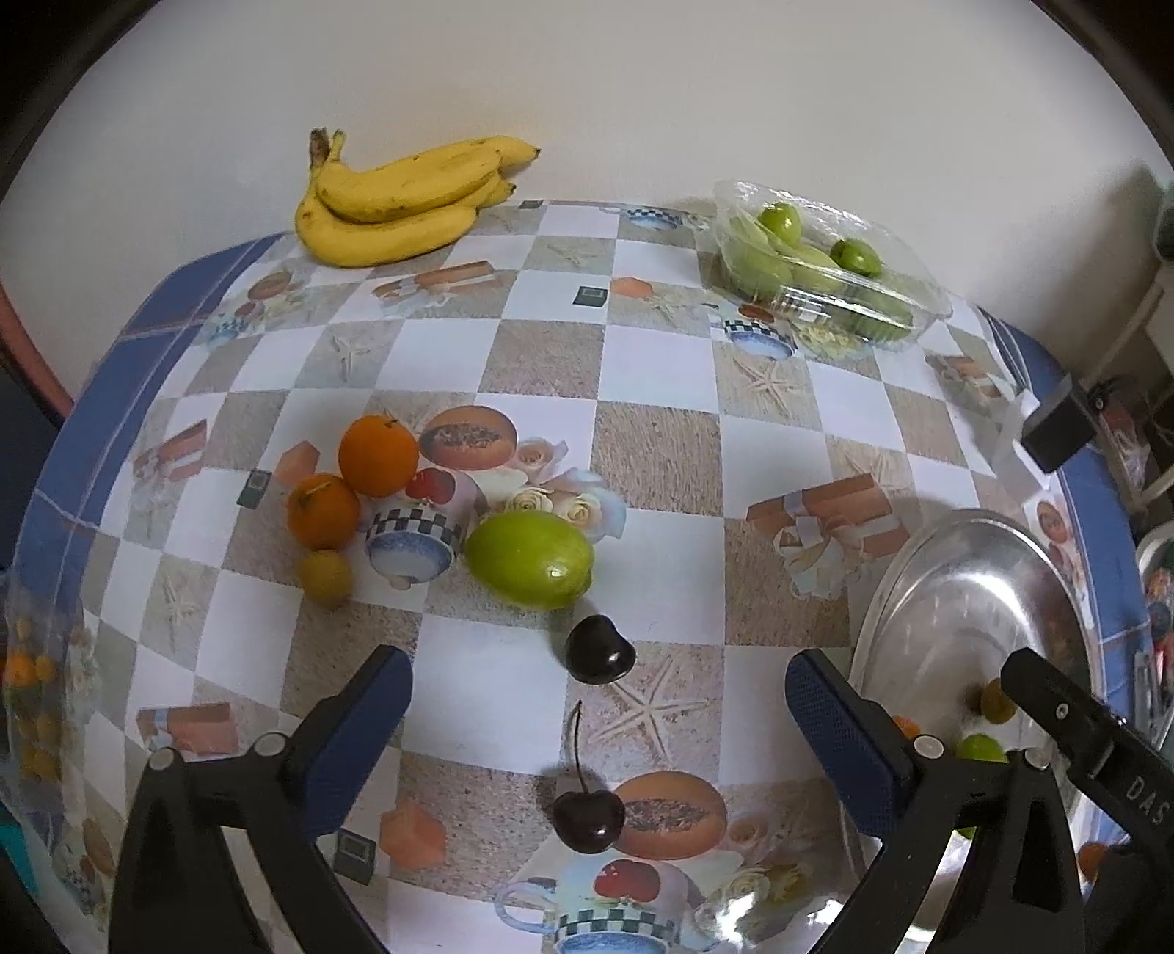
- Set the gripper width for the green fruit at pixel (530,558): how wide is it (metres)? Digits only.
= 0.048
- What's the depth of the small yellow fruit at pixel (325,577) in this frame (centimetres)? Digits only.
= 17.1
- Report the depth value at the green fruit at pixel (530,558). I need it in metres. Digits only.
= 0.166
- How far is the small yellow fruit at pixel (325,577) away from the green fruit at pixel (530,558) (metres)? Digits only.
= 0.095
